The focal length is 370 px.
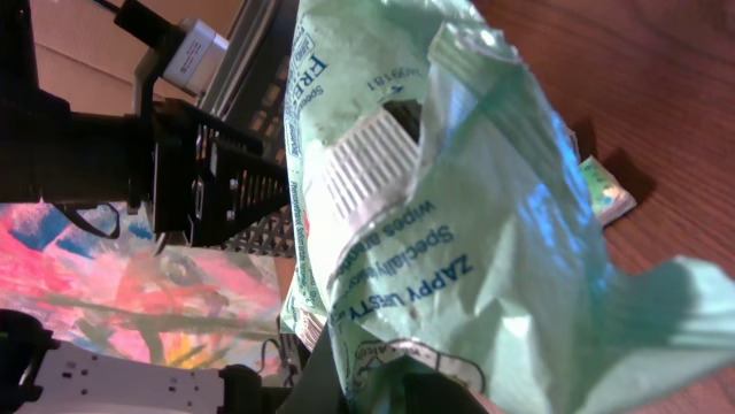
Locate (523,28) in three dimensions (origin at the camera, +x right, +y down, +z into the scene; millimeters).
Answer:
(203, -226, 472)

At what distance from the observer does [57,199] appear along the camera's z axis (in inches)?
8.56

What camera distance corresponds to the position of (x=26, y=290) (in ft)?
2.997

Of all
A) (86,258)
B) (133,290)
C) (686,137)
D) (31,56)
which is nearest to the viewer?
(31,56)

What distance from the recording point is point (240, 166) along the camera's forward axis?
9.01 inches

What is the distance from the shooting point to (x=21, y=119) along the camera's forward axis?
19.2 cm

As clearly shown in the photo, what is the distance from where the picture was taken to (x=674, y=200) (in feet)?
0.940

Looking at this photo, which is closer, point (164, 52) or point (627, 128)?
point (164, 52)

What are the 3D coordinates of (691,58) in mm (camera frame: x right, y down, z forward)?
(274, -123, 308)

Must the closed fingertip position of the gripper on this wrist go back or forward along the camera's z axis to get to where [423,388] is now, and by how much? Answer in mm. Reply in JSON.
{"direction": "back", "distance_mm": 36}

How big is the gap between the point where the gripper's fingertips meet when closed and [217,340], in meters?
1.273

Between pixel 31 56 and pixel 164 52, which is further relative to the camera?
pixel 164 52

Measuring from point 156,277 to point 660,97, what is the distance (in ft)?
3.702

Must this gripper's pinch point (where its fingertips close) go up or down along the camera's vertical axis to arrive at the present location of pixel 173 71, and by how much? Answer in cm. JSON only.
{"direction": "up", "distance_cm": 11.5}

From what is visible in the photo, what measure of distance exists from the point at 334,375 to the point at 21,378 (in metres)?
0.428

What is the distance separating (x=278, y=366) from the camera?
614 millimetres

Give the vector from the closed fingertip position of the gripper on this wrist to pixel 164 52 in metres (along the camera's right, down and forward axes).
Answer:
(-0.118, -0.125, 0.124)

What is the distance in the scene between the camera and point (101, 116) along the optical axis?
229 mm

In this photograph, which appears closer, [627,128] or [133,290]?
[627,128]

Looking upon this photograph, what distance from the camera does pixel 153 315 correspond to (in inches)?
42.60

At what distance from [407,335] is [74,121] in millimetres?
241

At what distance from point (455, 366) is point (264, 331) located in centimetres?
129.9

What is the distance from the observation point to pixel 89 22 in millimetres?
660

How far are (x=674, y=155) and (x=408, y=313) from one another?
337mm

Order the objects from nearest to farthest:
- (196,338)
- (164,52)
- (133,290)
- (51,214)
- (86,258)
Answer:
1. (164,52)
2. (51,214)
3. (86,258)
4. (133,290)
5. (196,338)

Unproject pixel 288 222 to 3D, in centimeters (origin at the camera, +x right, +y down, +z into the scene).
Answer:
(-11.4, 2.6, 56.7)

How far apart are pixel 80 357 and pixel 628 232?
531 millimetres
